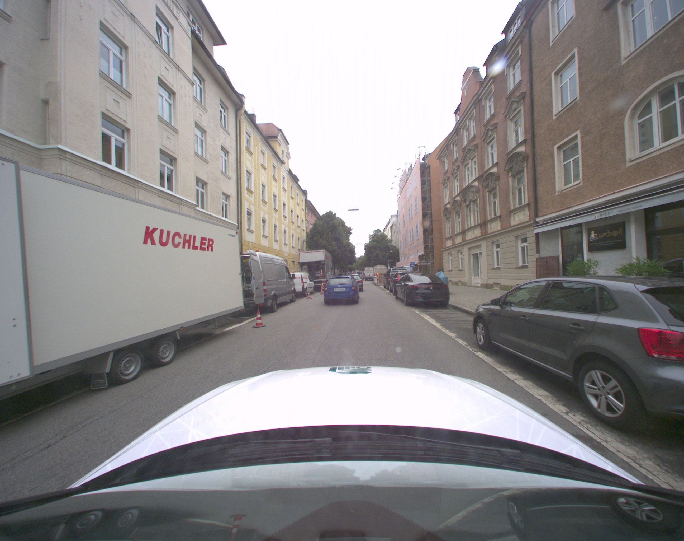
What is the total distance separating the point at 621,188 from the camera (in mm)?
8796

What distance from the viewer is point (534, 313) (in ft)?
11.7

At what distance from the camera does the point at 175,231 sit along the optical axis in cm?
505

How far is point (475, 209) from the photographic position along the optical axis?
65.6ft

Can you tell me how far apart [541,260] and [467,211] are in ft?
31.5

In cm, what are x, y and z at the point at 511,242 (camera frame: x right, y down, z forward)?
(985, -156, 1527)

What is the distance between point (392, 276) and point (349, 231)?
54799 millimetres

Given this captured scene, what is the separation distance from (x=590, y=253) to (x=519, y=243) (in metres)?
4.83

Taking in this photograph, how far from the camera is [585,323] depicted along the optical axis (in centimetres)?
279

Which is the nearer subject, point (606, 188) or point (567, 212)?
point (606, 188)

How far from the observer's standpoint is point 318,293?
67.2 feet

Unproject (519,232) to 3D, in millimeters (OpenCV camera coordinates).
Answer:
(9754, -2060, 14448)

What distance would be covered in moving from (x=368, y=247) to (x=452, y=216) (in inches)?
1336

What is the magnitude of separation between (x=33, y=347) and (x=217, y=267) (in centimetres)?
375

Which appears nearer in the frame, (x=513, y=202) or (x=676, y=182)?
(x=676, y=182)

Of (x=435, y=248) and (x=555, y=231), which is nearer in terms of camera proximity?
(x=555, y=231)

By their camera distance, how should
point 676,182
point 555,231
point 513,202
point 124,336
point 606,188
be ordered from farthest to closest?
point 513,202, point 555,231, point 606,188, point 676,182, point 124,336

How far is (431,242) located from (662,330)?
31.6m

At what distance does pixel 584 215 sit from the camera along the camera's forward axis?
9.91 meters

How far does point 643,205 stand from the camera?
7.81 metres

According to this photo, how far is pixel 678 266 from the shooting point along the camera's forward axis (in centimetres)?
858

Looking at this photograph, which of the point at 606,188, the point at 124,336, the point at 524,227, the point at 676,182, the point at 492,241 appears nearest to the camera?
the point at 124,336

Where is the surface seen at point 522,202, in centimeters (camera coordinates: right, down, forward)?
(1015, -376, 1475)
